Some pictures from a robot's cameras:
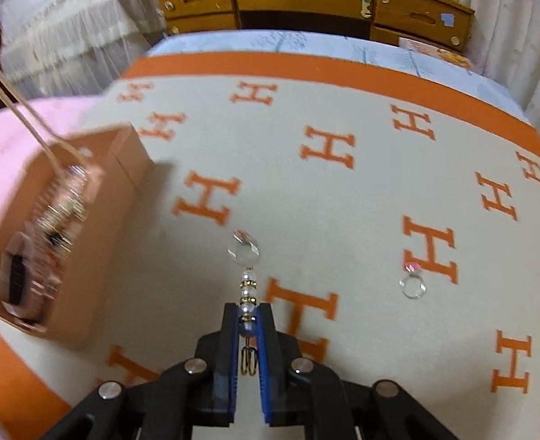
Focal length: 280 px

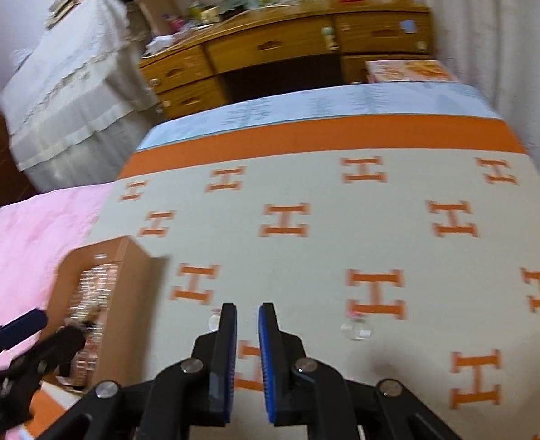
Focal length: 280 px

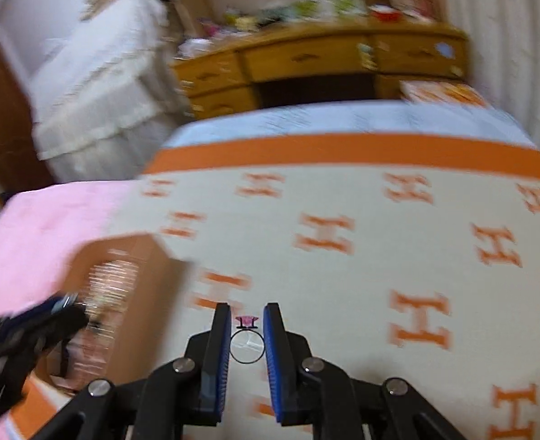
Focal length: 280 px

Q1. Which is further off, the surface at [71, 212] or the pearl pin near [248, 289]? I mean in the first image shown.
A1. The surface at [71, 212].

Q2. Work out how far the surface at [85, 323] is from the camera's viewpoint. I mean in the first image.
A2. 14.8 cm.

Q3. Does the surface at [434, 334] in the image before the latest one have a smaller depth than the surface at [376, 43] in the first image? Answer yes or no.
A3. Yes.

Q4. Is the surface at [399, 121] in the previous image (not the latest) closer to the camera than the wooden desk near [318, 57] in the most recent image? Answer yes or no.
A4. Yes.

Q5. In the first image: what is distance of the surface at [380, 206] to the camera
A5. 19.7 cm.

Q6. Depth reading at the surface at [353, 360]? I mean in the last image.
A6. 17.2 cm.

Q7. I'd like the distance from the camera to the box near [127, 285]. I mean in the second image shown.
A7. 25.4 cm.

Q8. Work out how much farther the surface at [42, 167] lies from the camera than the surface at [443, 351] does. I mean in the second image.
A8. 134.9 cm.

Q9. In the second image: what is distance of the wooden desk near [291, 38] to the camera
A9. 83.7 cm.

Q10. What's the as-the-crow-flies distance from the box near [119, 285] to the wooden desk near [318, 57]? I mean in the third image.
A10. 95.0 cm.

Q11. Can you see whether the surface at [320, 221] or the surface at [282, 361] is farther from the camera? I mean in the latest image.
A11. The surface at [320, 221].

